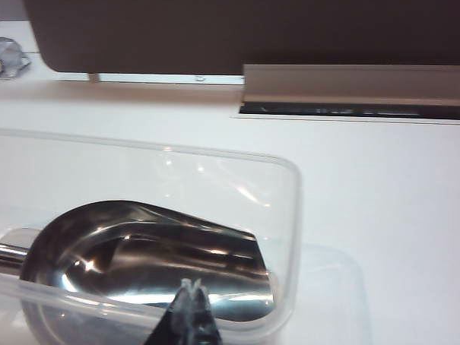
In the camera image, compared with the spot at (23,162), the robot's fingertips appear lower.
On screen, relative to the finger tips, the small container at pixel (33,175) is higher.
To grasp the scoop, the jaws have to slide left.
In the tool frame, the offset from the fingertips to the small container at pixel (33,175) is 0.166 metres to the left, 0.094 metres down and 0.197 metres forward.
